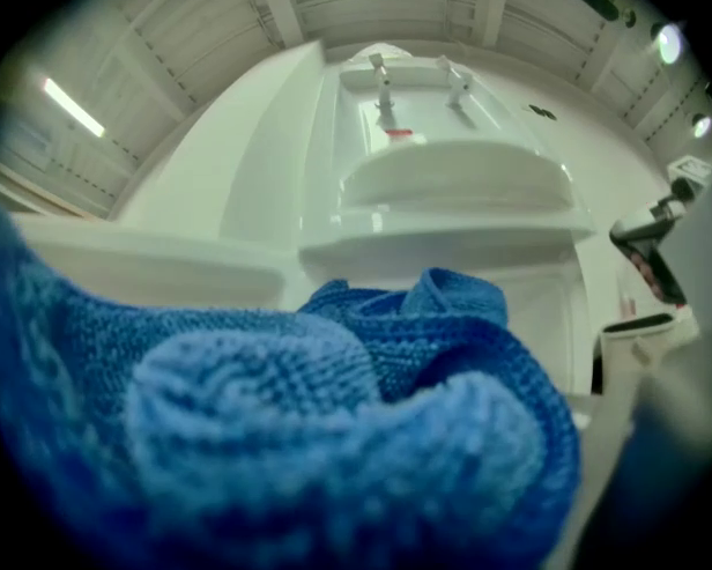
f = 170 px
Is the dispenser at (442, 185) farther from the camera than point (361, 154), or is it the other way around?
point (361, 154)
